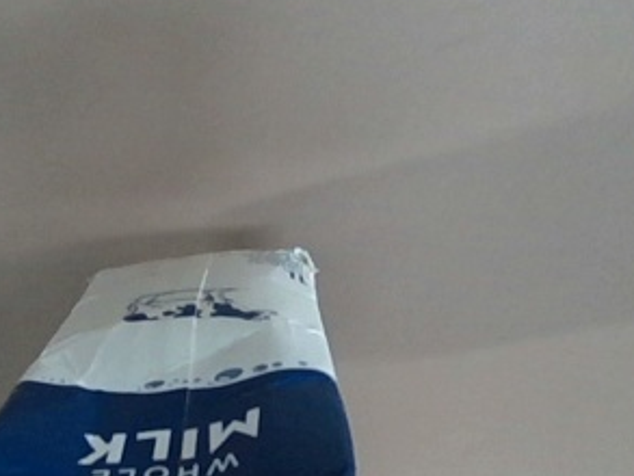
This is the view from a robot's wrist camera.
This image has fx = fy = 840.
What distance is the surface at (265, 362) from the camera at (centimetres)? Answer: about 17.4 centimetres
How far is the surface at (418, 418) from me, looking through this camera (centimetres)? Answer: about 37.3 centimetres
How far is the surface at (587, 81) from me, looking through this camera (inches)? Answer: about 12.7 inches
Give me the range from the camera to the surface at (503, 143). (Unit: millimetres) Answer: about 329 millimetres
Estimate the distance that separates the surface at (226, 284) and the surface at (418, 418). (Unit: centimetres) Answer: about 17.3 centimetres
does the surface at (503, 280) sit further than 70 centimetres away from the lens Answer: no
